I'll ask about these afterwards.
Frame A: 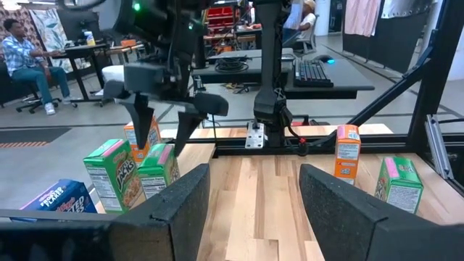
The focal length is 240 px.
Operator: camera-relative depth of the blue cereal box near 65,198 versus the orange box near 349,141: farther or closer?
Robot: closer
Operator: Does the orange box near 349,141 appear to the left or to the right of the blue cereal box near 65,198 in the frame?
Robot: right
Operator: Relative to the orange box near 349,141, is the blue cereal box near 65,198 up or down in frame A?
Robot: down
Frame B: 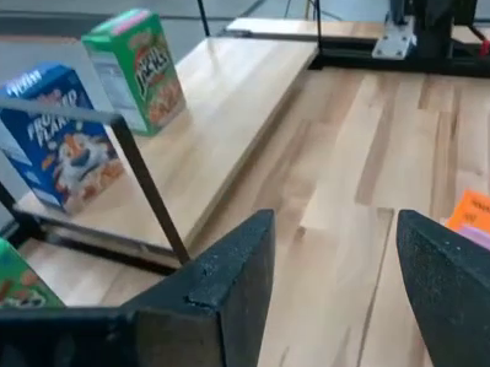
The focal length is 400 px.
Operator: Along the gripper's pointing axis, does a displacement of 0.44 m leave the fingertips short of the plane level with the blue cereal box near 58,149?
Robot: no
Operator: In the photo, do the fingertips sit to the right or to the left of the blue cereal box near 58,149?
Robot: right
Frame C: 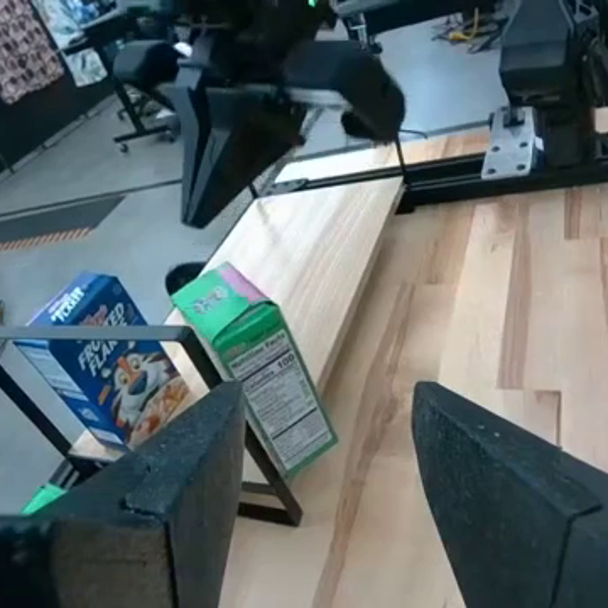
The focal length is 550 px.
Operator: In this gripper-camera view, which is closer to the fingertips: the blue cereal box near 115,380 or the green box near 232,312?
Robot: green box
